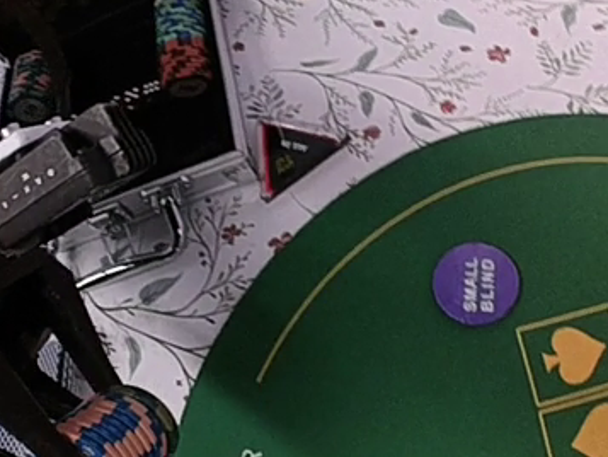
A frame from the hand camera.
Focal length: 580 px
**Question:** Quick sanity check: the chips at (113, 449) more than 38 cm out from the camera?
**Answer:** No.

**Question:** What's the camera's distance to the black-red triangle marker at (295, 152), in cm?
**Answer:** About 37 cm.

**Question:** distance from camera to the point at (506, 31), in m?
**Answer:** About 0.39 m.

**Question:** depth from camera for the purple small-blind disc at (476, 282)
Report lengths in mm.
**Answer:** About 301 mm.

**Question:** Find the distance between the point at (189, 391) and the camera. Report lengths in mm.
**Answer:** About 316 mm.

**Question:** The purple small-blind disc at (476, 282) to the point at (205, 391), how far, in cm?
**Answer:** About 16 cm.

